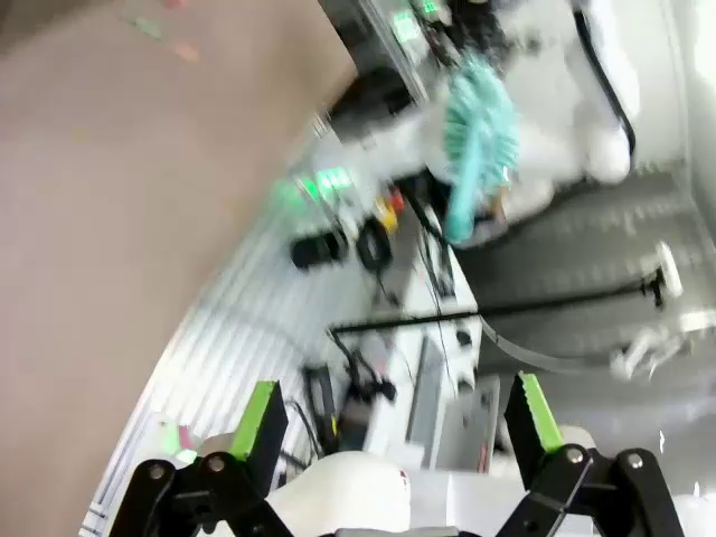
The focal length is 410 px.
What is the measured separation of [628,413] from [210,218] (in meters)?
2.691

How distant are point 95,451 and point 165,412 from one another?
0.226m

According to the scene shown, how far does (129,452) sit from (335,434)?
1.529 ft

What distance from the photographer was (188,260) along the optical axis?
1.590 ft

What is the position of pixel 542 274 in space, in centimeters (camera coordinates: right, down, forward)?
(156.2, -0.2, 325.4)

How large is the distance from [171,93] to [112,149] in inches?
5.23

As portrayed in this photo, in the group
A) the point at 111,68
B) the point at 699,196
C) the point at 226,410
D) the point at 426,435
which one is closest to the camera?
the point at 111,68

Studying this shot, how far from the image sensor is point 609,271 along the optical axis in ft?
9.535

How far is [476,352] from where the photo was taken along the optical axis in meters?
1.497

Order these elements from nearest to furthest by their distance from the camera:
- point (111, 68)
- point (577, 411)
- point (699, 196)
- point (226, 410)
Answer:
point (111, 68), point (226, 410), point (577, 411), point (699, 196)

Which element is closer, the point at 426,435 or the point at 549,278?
the point at 426,435

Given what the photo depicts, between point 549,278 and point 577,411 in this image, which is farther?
point 549,278

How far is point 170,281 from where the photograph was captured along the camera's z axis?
458 mm

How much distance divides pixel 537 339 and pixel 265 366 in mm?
2568

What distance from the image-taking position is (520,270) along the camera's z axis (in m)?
3.391

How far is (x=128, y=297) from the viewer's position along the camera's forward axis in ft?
1.331

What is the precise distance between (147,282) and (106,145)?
0.171m

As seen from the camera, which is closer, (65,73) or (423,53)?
(65,73)

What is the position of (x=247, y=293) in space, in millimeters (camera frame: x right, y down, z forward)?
(-215, 36, 753)

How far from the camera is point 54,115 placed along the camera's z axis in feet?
1.089

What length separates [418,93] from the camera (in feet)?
6.071

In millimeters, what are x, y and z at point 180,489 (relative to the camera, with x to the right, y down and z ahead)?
(-46, 55, 87)

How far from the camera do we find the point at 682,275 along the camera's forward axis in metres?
2.456
